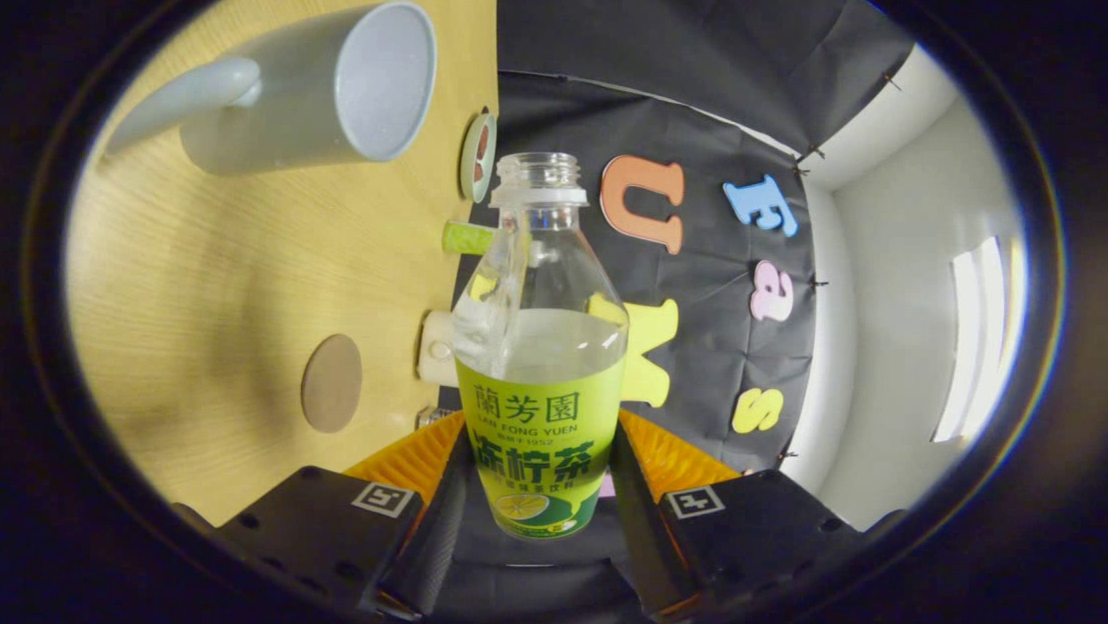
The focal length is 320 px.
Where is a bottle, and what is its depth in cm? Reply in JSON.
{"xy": [540, 315], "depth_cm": 9.4}
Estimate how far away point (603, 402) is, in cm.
9.9
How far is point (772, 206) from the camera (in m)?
0.98
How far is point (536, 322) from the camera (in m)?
0.09
